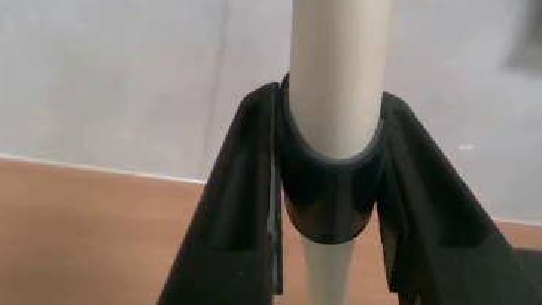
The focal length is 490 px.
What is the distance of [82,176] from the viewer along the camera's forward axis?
73.8cm

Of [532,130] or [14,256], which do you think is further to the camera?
[532,130]

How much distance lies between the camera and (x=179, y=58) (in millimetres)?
694

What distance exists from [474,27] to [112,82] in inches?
20.91

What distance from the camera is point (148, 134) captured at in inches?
30.25

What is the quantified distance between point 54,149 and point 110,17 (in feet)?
0.809

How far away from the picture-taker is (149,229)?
0.679 metres

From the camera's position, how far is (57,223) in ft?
2.143

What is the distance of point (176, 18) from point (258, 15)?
4.39 inches

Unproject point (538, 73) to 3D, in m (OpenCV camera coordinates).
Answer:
(0.417, -0.123, 0.732)

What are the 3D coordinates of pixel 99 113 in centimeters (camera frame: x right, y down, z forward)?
(-25.9, -5.9, 74.2)

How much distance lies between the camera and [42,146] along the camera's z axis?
0.769 metres

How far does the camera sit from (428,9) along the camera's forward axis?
664 millimetres

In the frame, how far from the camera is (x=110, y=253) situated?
0.630 m

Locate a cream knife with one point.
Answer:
(344,2)

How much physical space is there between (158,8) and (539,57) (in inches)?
22.33
